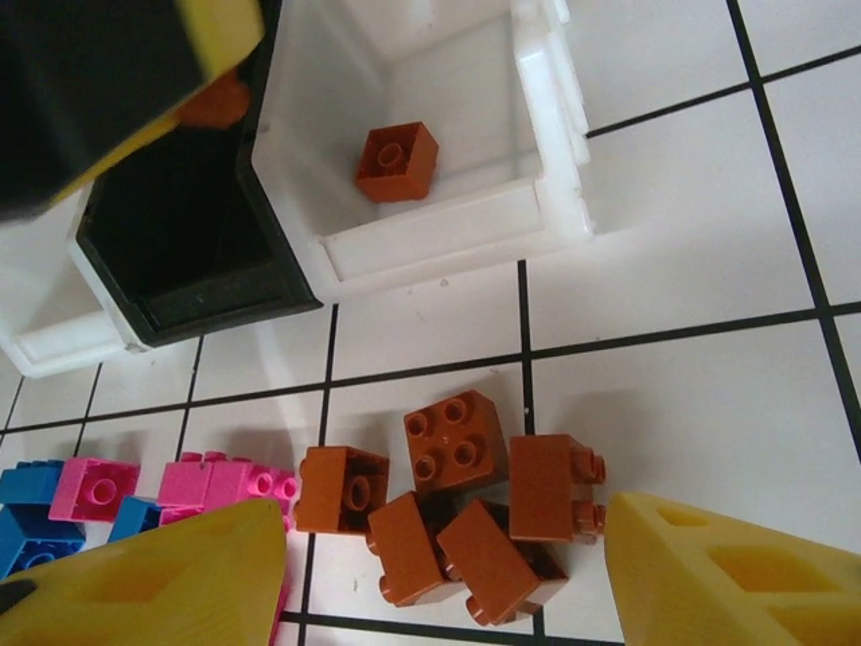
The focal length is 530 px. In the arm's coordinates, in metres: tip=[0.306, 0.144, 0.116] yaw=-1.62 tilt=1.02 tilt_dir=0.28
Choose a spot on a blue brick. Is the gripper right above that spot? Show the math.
Blue brick: pixel (28, 483)
Spot straight below the gripper: (566, 553)
Offset right in the picture ≈ -0.295 m
Offset up in the picture ≈ 0.048 m
Picture right, in the arm's axes = (cos(yaw), sin(yaw)) = (cos(-1.62), sin(-1.62)) = (-0.049, -0.999)
Picture up, in the arm's axes = (-sin(yaw), cos(yaw)) = (0.999, -0.049)
Move = offset right · picture right + offset up · picture up = -0.295 · (-0.049, -0.999) + 0.048 · (0.999, -0.049) = (0.062, 0.292) m
Goal = tip + move = (0.306, 0.144) + (0.062, 0.292) = (0.368, 0.436) m
Distance to move = √(0.062² + 0.292²) = 0.299 m
Lined up (within 0.02 m)? 0.299 ≥ 0.02, so no
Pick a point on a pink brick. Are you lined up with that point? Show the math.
Pink brick: pixel (94, 485)
Spot straight below the gripper: (566, 553)
Offset right in the picture ≈ -0.248 m
Offset up in the picture ≈ 0.044 m
Picture right, in the arm's axes = (cos(yaw), sin(yaw)) = (cos(-1.62), sin(-1.62)) = (-0.049, -0.999)
Picture up, in the arm's axes = (-sin(yaw), cos(yaw)) = (0.999, -0.049)
Move = offset right · picture right + offset up · picture up = -0.248 · (-0.049, -0.999) + 0.044 · (0.999, -0.049) = (0.056, 0.246) m
Goal = tip + move = (0.306, 0.144) + (0.056, 0.246) = (0.362, 0.390) m
Distance to move = √(0.056² + 0.246²) = 0.252 m
Lined up (within 0.02 m)? 0.252 ≥ 0.02, so no
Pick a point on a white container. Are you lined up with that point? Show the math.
White container: pixel (479, 70)
Spot straight below the gripper: (566, 553)
Offset right in the picture ≈ -0.020 m
Offset up in the picture ≈ 0.238 m
Picture right, in the arm's axes = (cos(yaw), sin(yaw)) = (cos(-1.62), sin(-1.62)) = (-0.049, -0.999)
Picture up, in the arm's axes = (-sin(yaw), cos(yaw)) = (0.999, -0.049)
Move = offset right · picture right + offset up · picture up = -0.020 · (-0.049, -0.999) + 0.238 · (0.999, -0.049) = (0.239, 0.008) m
Goal = tip + move = (0.306, 0.144) + (0.239, 0.008) = (0.545, 0.152) m
Distance to move = √(0.239² + 0.008²) = 0.239 m
Lined up (within 0.02 m)? 0.239 ≥ 0.02, so no
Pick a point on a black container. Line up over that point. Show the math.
Black container: pixel (180, 236)
Spot straight below the gripper: (566, 553)
Offset right in the picture ≈ -0.200 m
Offset up in the picture ≈ 0.178 m
Picture right, in the arm's axes = (cos(yaw), sin(yaw)) = (cos(-1.62), sin(-1.62)) = (-0.049, -0.999)
Picture up, in the arm's axes = (-sin(yaw), cos(yaw)) = (0.999, -0.049)
Move = offset right · picture right + offset up · picture up = -0.200 · (-0.049, -0.999) + 0.178 · (0.999, -0.049) = (0.188, 0.191) m
Goal = tip + move = (0.306, 0.144) + (0.188, 0.191) = (0.494, 0.335) m
Distance to move = √(0.188² + 0.191²) = 0.268 m
Lined up to begin with (within 0.02 m)? 0.268 ≥ 0.02, so no
